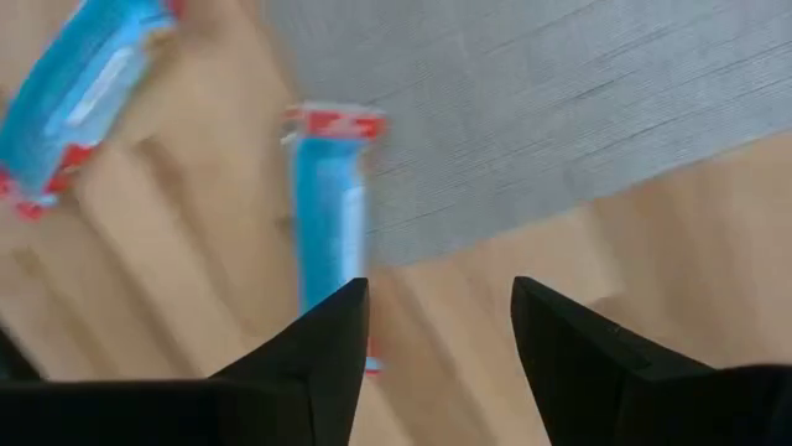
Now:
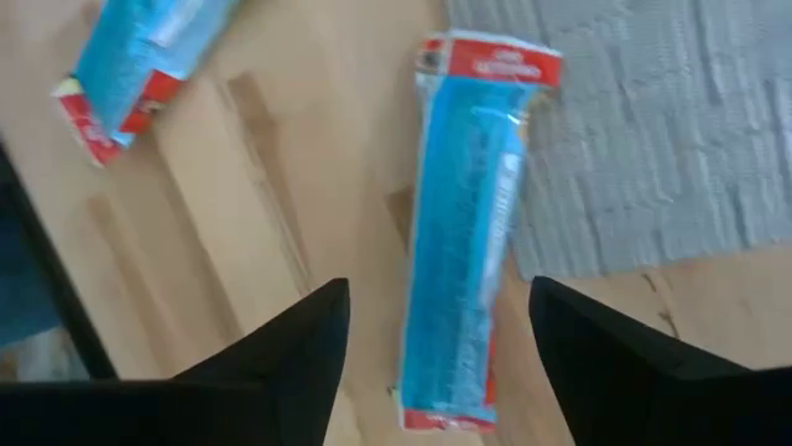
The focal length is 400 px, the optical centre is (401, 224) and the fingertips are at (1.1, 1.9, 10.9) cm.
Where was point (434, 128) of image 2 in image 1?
[301, 172]
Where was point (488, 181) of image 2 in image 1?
[341, 208]
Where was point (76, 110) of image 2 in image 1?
[3, 181]
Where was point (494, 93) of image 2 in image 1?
[338, 145]
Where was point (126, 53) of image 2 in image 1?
[42, 132]
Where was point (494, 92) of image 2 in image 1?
[338, 145]
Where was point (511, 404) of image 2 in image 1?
[391, 358]
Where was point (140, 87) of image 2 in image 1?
[57, 157]
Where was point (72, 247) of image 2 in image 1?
[2, 294]
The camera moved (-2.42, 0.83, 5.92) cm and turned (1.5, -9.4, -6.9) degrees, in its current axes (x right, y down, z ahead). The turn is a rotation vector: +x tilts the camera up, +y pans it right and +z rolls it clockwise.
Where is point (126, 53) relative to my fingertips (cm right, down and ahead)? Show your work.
Same point in image 1: (42, 132)
Lens distortion: small
With the camera's turn undone = (42, 132) rotated by (-1.5, 9.4, 6.9) degrees = (159, 119)
Disparity in y = 119 - 53 = 66 px
Pixels from centre = 119 - 224 = -105 px
Depth = (focal length * move down - pixels from centre * move ahead) / disparity = (400 * 0.83 - (-105) * 5.92) / 66 = (332 - (-621.6)) / 66 = 953.6 / 66 = 14.4 cm
Right of the camera ≈ -10.0 cm
Down from the camera ≈ -6.3 cm
Offset = (right, down, depth) - fingertips = (-10.0, -6.3, 14.4) - (1.1, 1.9, 10.9) = (-11.1, -8.2, 3.5) cm
Between the fingers? no
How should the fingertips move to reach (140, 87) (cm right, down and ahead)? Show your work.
Same point in image 1: (57, 157)
Lens distortion: small
With the camera's turn undone = (57, 157) rotated by (-1.5, 9.4, 6.9) degrees = (167, 142)
Disparity in y = 142 - 87 = 55 px
Pixels from centre = 142 - 224 = -82 px
Depth = (focal length * move down - pixels from centre * move ahead) / disparity = (400 * 0.83 - (-82) * 5.92) / 55 = (332 - (-485.44)) / 55 = 817.44 / 55 = 14.9 cm
Right of the camera ≈ -9.9 cm
Down from the camera ≈ -5.2 cm
Offset = (right, down, depth) - fingertips = (-9.9, -5.2, 14.9) - (1.1, 1.9, 10.9) = (-11.0, -7.1, 4.0) cm
Between the fingers? no
